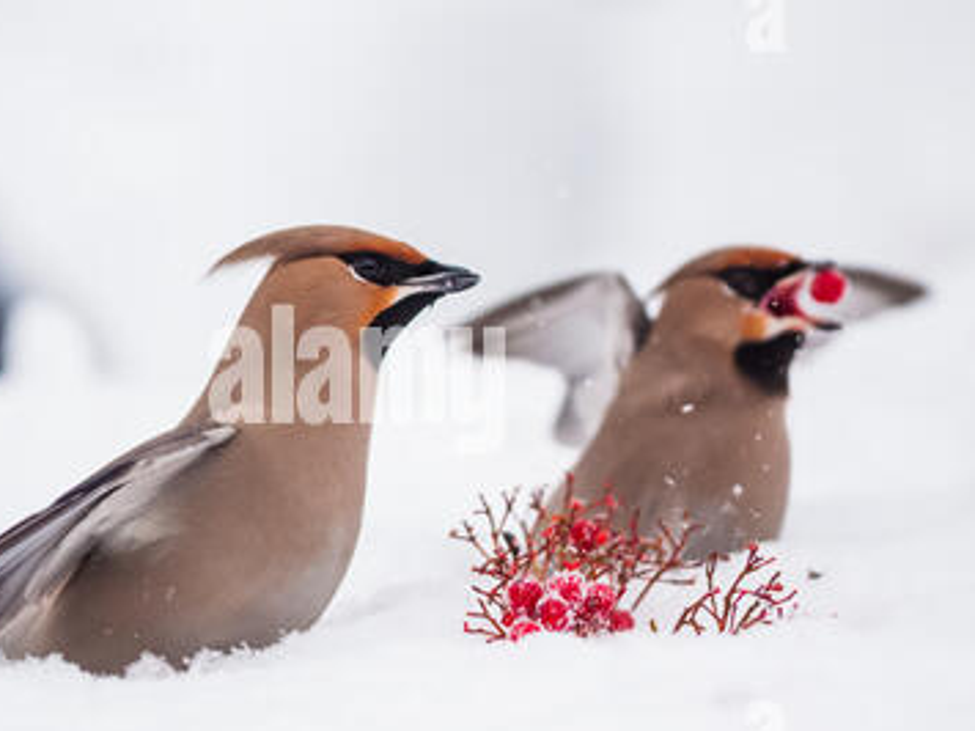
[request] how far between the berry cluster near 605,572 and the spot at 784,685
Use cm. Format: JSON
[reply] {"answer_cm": 6.0}
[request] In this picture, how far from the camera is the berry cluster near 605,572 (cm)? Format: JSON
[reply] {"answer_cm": 46.3}
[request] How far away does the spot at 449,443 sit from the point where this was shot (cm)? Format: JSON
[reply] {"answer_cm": 59.9}
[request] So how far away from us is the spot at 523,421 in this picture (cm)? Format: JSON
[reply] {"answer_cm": 60.8}
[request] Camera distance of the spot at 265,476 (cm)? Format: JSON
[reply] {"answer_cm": 44.4}
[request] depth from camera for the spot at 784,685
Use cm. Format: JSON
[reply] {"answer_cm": 41.2}
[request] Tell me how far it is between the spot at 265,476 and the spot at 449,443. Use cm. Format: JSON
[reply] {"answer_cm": 16.1}
